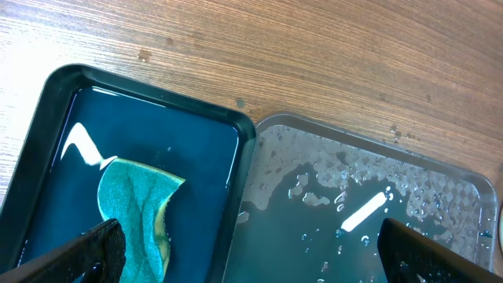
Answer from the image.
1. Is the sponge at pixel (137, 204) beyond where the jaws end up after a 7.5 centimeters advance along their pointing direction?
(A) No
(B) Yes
(B)
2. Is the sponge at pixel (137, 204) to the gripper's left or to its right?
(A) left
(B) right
(A)
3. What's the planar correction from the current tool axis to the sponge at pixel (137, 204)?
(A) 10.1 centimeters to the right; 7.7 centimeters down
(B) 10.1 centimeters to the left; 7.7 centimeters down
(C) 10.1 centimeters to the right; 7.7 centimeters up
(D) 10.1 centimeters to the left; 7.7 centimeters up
(B)
